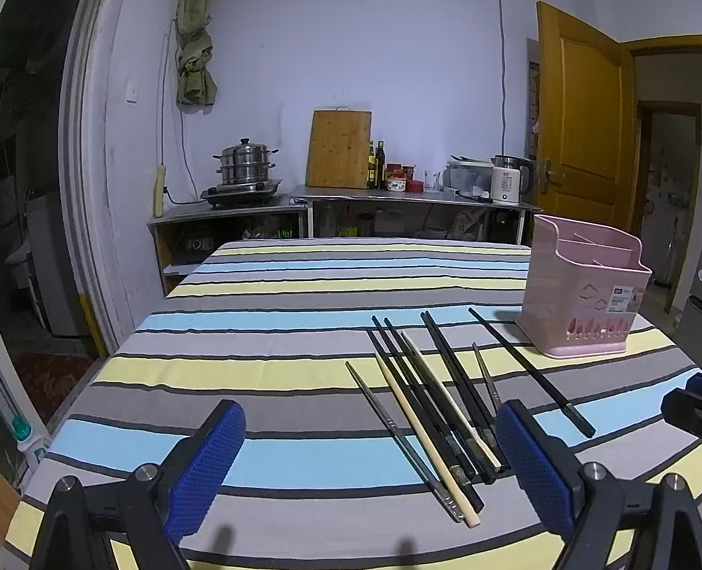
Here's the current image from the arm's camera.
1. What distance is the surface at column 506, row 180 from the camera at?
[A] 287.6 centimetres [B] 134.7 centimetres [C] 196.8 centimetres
B
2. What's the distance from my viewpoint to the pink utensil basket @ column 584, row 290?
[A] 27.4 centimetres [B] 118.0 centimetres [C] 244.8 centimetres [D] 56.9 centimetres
A
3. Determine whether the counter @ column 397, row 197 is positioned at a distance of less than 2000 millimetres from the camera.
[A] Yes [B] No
A
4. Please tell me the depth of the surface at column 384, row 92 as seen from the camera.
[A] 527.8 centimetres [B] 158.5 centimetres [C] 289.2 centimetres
B
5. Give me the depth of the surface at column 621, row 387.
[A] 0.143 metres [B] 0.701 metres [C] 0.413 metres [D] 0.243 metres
D
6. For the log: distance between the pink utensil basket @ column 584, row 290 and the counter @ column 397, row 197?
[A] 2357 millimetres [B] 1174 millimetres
B
